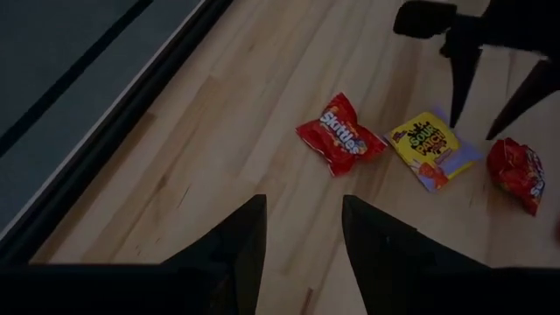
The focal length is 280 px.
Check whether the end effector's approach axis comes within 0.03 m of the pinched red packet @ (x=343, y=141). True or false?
False
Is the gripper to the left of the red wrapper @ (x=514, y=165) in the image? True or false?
True
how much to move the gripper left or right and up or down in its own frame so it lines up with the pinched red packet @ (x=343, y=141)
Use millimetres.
Right by 55 mm, then down by 29 mm
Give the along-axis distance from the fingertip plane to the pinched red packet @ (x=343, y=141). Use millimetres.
195 mm
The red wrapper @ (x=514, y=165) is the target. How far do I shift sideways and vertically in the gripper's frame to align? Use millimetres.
Right by 230 mm, then down by 49 mm
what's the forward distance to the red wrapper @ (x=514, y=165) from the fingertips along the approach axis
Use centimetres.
17.6 cm
